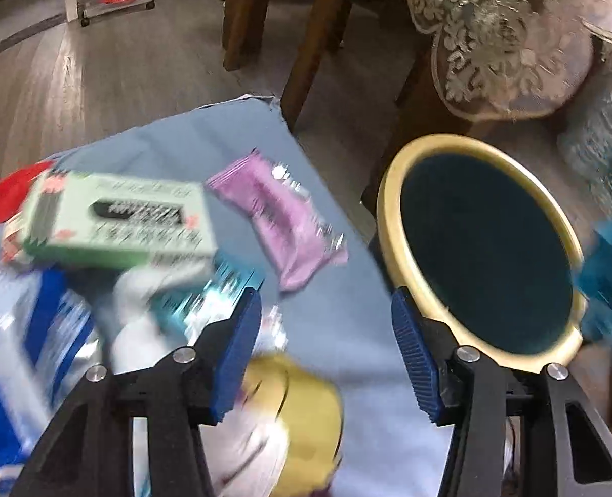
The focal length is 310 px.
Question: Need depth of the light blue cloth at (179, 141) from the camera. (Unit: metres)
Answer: 0.255

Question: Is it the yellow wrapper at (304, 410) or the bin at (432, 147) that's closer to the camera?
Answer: yellow wrapper

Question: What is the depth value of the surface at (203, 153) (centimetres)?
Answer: 25.3

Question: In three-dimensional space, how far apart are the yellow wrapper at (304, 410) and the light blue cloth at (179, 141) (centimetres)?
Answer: 24.0

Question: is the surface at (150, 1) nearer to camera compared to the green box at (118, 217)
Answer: no

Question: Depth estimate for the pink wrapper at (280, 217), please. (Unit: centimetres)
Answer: 23.1

